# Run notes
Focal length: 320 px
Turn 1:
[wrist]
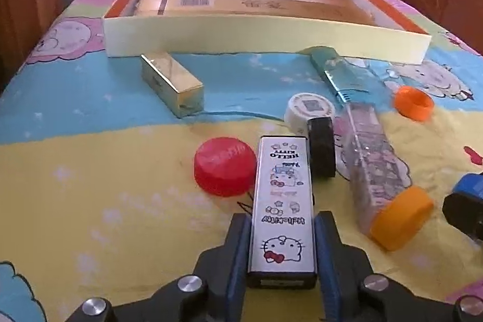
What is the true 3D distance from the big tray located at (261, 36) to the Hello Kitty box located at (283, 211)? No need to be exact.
about 17 centimeters

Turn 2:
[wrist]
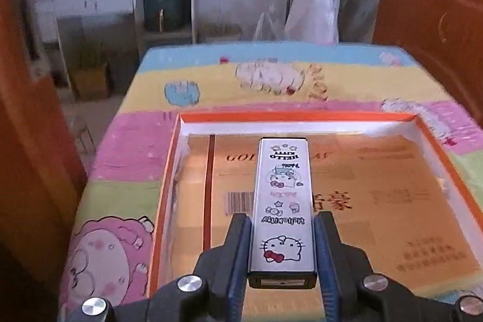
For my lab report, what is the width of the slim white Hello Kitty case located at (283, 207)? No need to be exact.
about 2 centimeters

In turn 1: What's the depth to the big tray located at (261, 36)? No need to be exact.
about 25 centimeters

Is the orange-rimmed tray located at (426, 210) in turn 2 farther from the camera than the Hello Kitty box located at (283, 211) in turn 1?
yes

